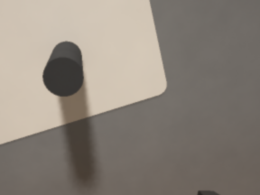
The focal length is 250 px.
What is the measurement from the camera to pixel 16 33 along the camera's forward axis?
0.22m

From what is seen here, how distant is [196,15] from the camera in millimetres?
246

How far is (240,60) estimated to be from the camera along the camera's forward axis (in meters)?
0.27

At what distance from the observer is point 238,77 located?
27.9 centimetres

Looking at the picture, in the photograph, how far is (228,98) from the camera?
28.6 centimetres

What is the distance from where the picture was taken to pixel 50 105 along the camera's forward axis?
247mm

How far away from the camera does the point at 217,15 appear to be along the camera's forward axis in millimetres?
250

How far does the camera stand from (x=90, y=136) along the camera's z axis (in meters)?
0.27

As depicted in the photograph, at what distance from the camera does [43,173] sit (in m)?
0.28
